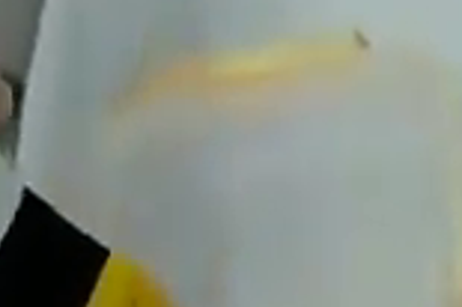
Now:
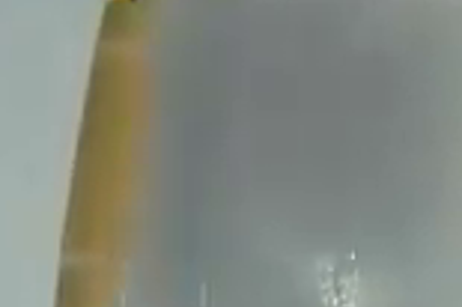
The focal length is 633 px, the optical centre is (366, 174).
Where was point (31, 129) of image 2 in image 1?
[108, 129]
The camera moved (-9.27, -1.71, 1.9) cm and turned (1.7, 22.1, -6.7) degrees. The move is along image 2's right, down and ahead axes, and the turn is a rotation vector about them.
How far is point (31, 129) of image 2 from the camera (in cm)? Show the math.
In image 1: (108, 129)
Lens distortion: too large to triangulate
Estimated depth ≈ 18.0 cm
